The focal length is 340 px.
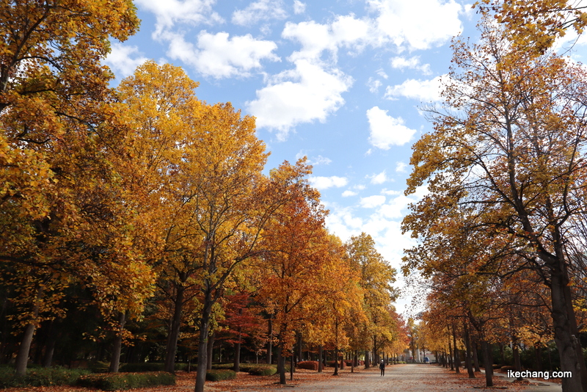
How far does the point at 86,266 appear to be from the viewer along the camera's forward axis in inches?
335

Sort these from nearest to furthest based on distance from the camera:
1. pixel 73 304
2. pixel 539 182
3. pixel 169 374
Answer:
pixel 539 182
pixel 169 374
pixel 73 304

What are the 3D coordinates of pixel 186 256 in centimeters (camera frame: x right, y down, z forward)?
(-625, 352, 1998)

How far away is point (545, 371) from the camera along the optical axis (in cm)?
2809

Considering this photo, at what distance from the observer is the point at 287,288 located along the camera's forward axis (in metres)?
20.2

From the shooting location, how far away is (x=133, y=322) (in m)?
29.5

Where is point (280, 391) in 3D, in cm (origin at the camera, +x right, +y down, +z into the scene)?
(-66, 1013, 1781)

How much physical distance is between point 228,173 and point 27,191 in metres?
9.31

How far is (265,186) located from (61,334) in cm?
2177

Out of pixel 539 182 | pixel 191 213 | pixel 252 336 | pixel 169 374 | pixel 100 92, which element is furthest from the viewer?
pixel 252 336

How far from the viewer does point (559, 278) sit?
36.3 feet

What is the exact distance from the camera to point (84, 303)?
23.7 m

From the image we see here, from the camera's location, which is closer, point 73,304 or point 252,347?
point 73,304

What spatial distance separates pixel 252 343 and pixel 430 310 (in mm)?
21662

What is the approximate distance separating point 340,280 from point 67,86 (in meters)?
20.5

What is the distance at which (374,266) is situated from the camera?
4188cm

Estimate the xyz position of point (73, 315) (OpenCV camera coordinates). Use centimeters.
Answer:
(-1645, 893, 2575)

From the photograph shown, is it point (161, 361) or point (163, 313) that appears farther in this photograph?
point (161, 361)

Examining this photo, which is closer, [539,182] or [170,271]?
[539,182]

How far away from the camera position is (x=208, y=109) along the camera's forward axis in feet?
52.6

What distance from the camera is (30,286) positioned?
10.7 metres

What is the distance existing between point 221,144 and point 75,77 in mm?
7204

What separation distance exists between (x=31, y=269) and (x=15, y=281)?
13559 mm
